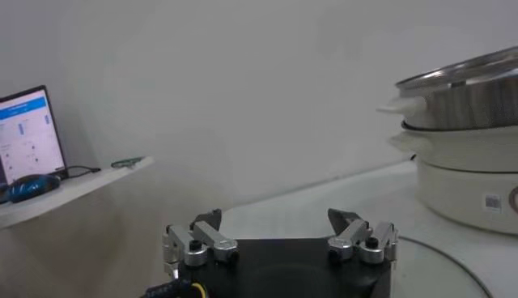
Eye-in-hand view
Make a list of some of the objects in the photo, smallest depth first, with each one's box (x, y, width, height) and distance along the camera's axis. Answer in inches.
1. metal steamer pot: [378, 47, 140, 84], 11.9 in
2. white electric cooker: [379, 47, 139, 187], 13.1 in
3. white wall shelf: [0, 157, 154, 72], 13.9 in
4. blue computer mouse: [3, 174, 58, 29], 18.2 in
5. laptop: [0, 86, 66, 99], 27.9 in

